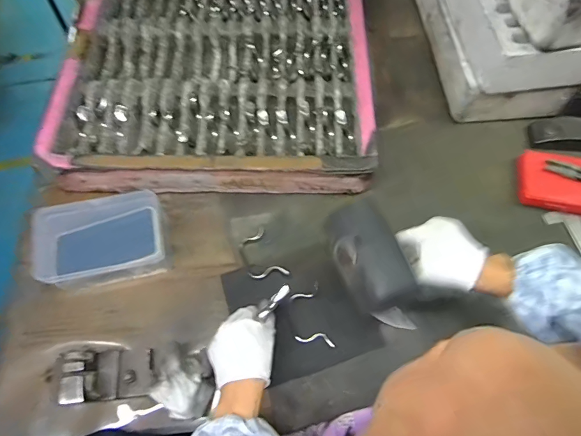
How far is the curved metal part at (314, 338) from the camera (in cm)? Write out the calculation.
Edges: (294, 338), (335, 344)
Actual size ≈ 5.8 cm
Size in the image = √((335 − 294)² + (344 − 338)²) = 41 px
Focal length ≈ 380 px
Distance = focal length × actual size ÷ size in the image = 380 × 5.8 ÷ 41 = 53.8 cm
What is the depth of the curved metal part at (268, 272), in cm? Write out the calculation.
Edges: (248, 275), (289, 270)
Actual size ≈ 6.3 cm
Size in the image = √((289 − 248)² + (275 − 270)²) = 41 px
Distance = focal length × actual size ÷ size in the image = 380 × 6.3 ÷ 41 = 58.4 cm
